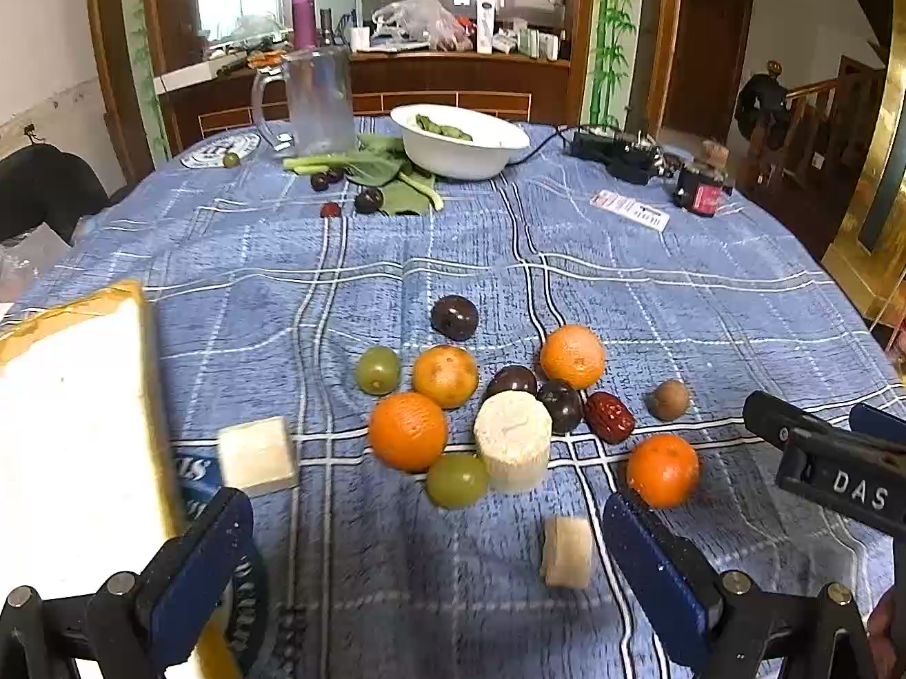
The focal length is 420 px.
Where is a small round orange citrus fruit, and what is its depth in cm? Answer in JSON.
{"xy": [405, 424], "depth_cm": 18.0}
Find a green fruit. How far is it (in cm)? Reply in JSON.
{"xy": [458, 477], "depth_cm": 17.1}
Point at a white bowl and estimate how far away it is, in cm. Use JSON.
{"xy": [482, 156], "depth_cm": 38.2}
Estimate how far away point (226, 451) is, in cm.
16.6
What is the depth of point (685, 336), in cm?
25.9
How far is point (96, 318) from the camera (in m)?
0.25
